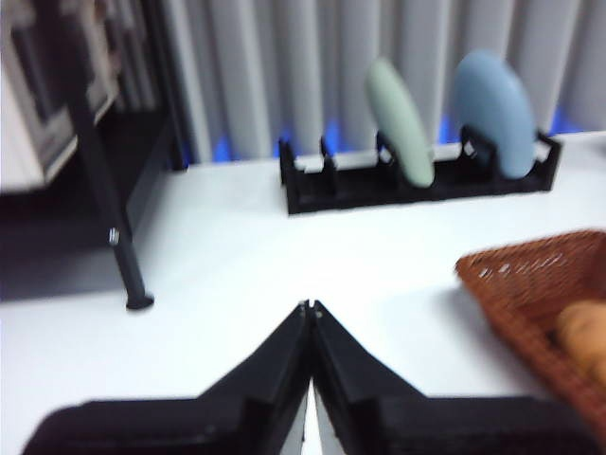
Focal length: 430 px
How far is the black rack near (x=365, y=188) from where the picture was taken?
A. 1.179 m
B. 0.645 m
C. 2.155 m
B.
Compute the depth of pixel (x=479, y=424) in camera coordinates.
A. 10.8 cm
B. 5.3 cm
B.
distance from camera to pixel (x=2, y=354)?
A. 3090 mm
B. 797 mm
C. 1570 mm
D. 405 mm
D.
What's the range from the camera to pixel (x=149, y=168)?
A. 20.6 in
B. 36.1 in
A.
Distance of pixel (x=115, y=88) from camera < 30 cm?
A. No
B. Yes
A.
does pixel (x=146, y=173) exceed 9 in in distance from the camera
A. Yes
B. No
A.
